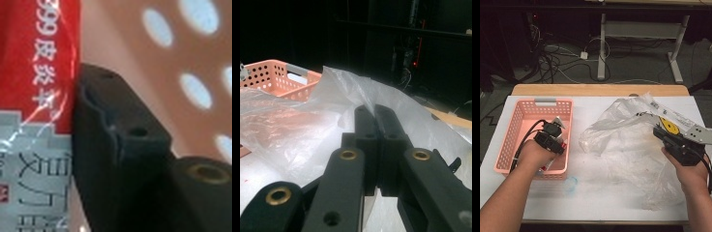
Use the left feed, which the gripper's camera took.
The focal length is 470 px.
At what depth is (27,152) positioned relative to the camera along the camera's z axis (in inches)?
3.55

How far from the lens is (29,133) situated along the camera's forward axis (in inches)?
3.54

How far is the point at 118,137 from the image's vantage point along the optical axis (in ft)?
0.264

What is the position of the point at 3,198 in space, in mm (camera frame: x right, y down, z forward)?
(-22, 16, 90)

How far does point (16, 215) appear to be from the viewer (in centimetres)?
9.1

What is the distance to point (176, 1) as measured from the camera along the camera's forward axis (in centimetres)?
8.9

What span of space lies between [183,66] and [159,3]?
14mm

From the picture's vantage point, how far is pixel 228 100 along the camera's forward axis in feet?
0.311

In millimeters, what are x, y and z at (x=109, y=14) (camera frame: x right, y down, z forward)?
(-2, -23, 112)

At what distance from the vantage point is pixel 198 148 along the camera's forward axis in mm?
118

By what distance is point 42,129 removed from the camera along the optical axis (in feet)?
0.297

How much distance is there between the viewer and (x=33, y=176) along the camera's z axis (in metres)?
0.091

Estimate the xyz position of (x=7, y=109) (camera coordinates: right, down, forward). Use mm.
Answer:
(-21, -1, 88)
